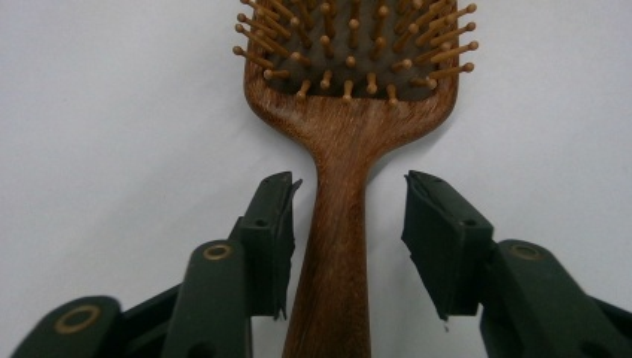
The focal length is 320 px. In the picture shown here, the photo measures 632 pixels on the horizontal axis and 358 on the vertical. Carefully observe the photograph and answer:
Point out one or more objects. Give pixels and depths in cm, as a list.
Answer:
- handle (336, 246): 10.4 cm

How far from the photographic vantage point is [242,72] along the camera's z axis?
0.143 m

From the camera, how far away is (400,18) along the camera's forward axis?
9.7 centimetres

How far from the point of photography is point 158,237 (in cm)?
12.5

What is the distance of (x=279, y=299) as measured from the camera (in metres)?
0.078

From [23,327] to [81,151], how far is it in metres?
0.069

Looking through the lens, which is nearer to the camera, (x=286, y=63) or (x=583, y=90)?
(x=286, y=63)

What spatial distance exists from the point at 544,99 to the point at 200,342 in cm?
15.2

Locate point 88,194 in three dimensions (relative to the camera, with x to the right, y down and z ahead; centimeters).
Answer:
(-9.3, 0.6, 13.0)

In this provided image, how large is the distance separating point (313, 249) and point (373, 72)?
0.059 m

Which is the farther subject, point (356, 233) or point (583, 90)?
point (583, 90)

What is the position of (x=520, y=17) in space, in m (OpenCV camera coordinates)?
(0.092, -0.073, 0.144)

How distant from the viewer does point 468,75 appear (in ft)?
0.451

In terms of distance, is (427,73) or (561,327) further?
(427,73)

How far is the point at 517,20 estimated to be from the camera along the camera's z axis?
0.472 feet

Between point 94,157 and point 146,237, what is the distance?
43mm

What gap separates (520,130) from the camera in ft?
0.426

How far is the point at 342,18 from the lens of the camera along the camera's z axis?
0.315 feet
